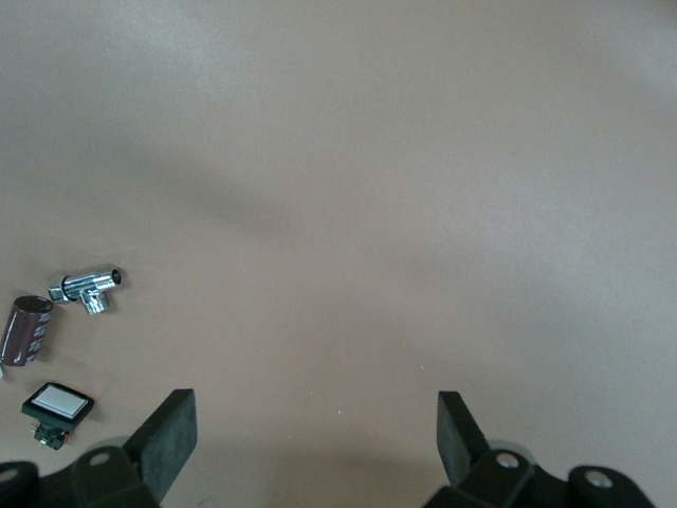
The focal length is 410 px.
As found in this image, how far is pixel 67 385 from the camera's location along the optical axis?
16.16 inches

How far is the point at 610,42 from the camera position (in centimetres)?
33.3

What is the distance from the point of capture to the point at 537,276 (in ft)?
1.249

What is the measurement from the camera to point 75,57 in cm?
33.8

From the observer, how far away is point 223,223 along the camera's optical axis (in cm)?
37.1

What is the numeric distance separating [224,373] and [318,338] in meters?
0.101

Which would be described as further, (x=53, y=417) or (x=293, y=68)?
(x=53, y=417)

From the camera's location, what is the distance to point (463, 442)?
117mm

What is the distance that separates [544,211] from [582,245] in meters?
0.050

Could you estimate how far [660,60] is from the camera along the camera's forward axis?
0.337m

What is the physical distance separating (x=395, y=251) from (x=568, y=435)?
270 millimetres

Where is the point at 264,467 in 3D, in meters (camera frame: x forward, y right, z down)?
(0.432, -0.081, 0.221)

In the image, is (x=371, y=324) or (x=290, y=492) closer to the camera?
(x=371, y=324)

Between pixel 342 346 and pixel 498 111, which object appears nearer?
pixel 498 111

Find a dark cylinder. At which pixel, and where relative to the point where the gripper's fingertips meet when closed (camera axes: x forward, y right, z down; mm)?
(26, 329), offset (209, -279, 3)

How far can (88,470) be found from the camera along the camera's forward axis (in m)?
0.100

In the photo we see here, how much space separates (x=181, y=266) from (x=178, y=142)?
0.111 m

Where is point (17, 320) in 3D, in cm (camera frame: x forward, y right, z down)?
(36.9, -29.5, 5.6)
